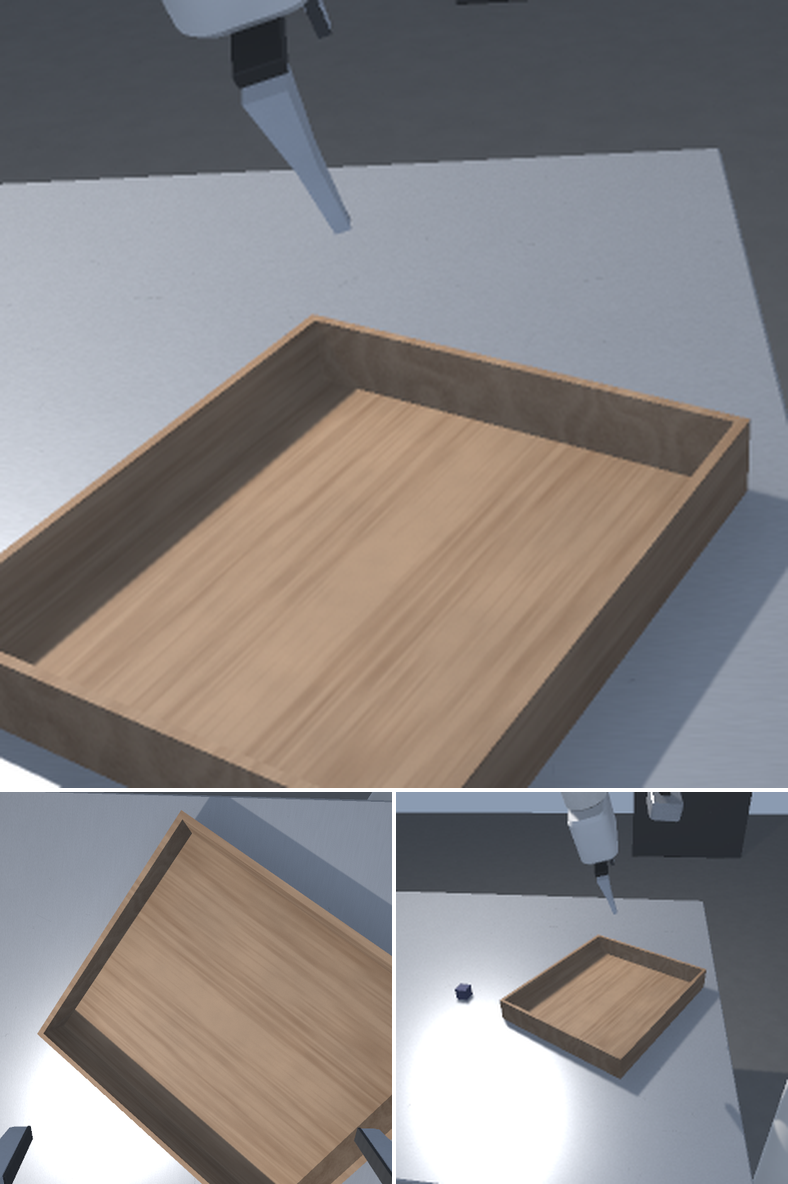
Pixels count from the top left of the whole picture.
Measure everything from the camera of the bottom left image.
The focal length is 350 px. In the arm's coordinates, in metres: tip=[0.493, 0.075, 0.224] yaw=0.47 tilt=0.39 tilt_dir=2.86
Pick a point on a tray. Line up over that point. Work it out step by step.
Tray: at (254, 1021)
Spot straight below the gripper: (243, 1014)
Error right in the picture ≈ 0.009 m
Error up in the picture ≈ -0.006 m
Picture right, in the arm's axes = (cos(yaw), sin(yaw)) = (cos(0.47), sin(0.47)) = (0.892, 0.453)
Picture up, in the arm's axes = (-sin(yaw), cos(yaw)) = (-0.453, 0.892)
Move = error right · picture right + error up · picture up = 0.009 · (0.892, 0.453) + (-0.006) · (-0.453, 0.892) = (0.011, -0.001) m
New position = tip + move = (0.493, 0.075) + (0.011, -0.001) = (0.504, 0.074) m
Length of the move = √(0.011² + (-0.001)²) = 0.011 m
Lined up already (within 0.02 m)? 0.011 < 0.02, so yes
